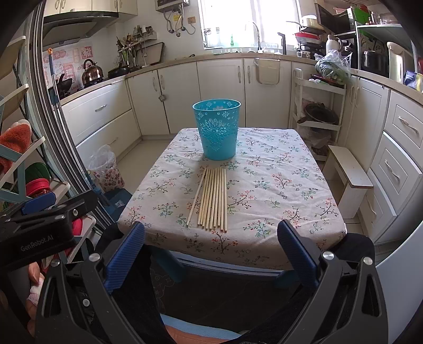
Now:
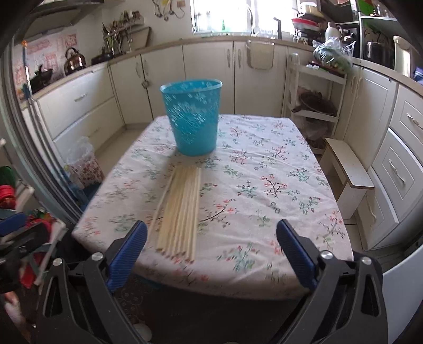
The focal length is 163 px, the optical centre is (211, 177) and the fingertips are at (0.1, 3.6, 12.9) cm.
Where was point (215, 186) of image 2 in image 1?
[237, 181]
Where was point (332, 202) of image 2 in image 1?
[327, 192]
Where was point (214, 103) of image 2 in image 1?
[235, 119]
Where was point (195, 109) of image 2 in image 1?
[221, 123]
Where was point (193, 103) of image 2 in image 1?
[220, 118]
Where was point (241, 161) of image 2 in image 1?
[256, 164]
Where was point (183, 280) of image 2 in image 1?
[218, 247]
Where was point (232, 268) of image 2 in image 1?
[255, 235]
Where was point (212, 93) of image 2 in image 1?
[234, 111]
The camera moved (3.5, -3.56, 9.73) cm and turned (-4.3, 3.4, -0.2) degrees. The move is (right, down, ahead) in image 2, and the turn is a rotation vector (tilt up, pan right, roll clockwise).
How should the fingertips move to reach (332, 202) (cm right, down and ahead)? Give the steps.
In image 1: (327, 192)
Lens distortion: too large to triangulate
Estimated depth: about 24.0 cm
Right of the camera: about 22.9 cm
Down from the camera: about 4.8 cm
Offset = (right, down, depth) - fingertips = (22.9, 4.8, 24.0) - (0.1, 3.6, 12.9) = (22.8, 1.2, 11.1) cm
Between the fingers? no
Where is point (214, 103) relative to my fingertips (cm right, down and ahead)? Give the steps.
In image 1: (235, 119)
Lens distortion: too large to triangulate
Estimated depth: about 30.5 cm
Right of the camera: about 0.6 cm
Down from the camera: about -14.9 cm
Offset = (right, down, depth) - fingertips = (0.6, -14.9, 30.5) - (0.1, 3.6, 12.9) = (0.5, -18.5, 17.6) cm
Between the fingers? no
